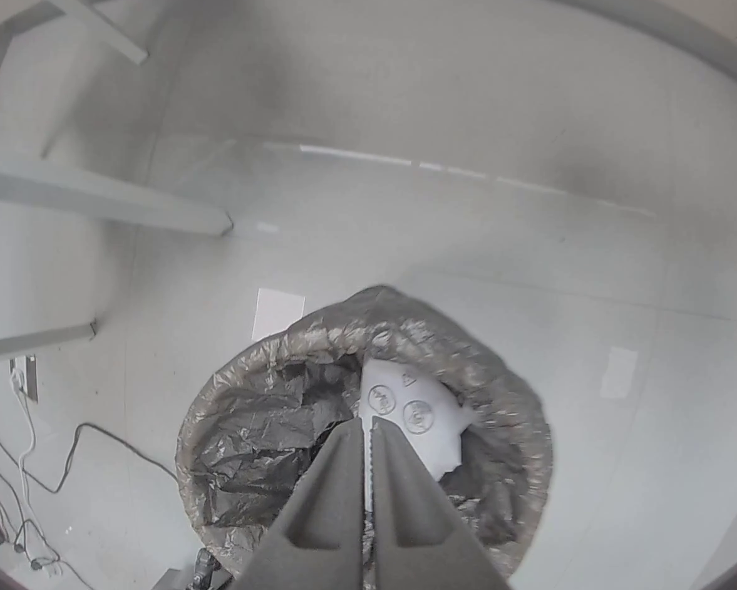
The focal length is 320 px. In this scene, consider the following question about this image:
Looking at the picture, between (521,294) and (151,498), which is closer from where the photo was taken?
(521,294)

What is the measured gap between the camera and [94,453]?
492 millimetres

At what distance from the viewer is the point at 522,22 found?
0.35 meters

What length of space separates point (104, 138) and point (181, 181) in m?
0.21

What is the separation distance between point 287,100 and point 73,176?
305 millimetres

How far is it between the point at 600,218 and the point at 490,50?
11.00 inches

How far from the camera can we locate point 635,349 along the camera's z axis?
1.293 feet

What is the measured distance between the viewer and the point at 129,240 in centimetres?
43.6

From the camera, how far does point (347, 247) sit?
0.41 m

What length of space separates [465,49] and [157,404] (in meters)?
0.71

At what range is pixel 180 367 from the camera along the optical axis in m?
0.45

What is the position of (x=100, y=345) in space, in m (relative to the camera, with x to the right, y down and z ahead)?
(-0.459, 0.100, 0.461)

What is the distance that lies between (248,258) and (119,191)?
0.21 metres

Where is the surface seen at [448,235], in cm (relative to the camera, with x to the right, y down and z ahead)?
(10.1, -7.3, 39.8)

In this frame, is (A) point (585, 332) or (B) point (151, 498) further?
(B) point (151, 498)

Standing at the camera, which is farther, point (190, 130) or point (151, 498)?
point (151, 498)

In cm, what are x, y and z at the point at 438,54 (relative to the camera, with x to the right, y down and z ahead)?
(9.9, -32.7, 36.8)

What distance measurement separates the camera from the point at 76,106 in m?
0.42

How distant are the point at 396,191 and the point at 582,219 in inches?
10.06

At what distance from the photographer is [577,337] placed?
1.310ft

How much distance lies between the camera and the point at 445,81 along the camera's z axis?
373 mm
